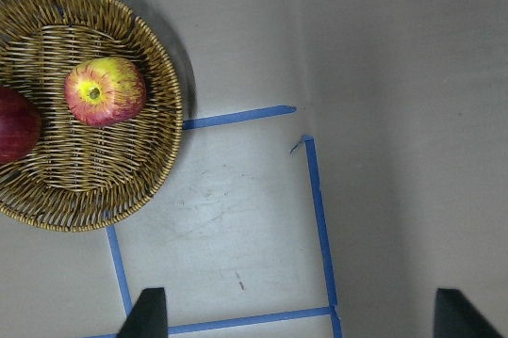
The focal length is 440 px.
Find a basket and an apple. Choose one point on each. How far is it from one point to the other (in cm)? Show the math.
Basket: pixel (86, 176), depth: about 47.5 cm
Apple: pixel (105, 88), depth: about 39.4 cm
Offset in the image plane: about 9.5 cm
Depth offset = 47.5 - 39.4 = 8.1 cm
Total distance = sqrt(offset in the image plane^2 + depth offset^2) = sqrt(9.5^2 + 8.1^2) = 12.5 cm
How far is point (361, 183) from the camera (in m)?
0.471
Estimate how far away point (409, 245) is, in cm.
48.1
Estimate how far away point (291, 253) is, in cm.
48.8
